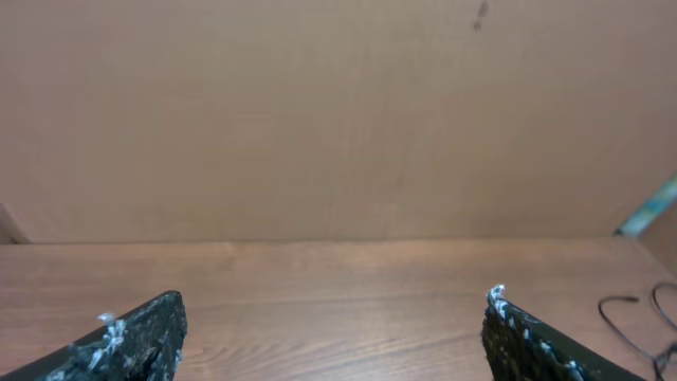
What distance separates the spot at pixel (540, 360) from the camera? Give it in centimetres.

It's roughly 7.1 centimetres from the lens.

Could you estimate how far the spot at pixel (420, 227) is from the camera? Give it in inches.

Somewhere near 34.3 inches.

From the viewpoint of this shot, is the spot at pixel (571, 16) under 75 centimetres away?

Yes.

